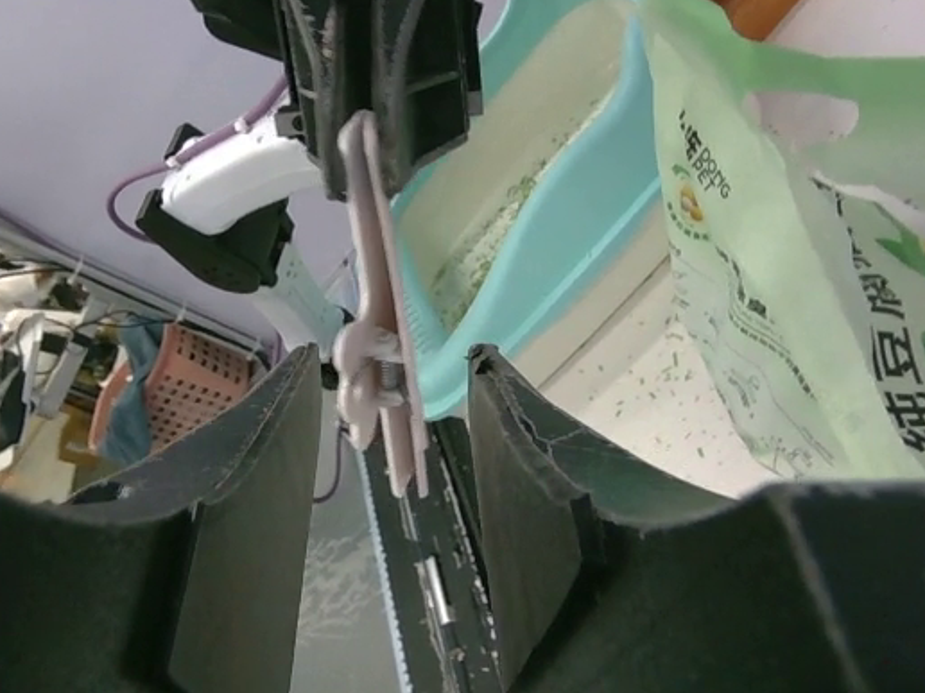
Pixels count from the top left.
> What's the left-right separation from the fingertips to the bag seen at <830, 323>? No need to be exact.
right by 18 centimeters
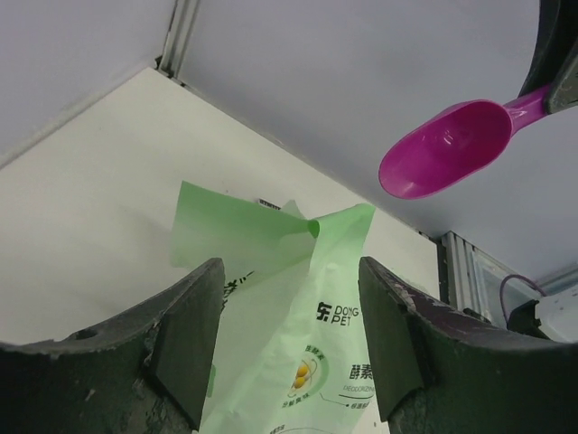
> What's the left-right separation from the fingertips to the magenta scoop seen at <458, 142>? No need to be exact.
right by 14 centimeters
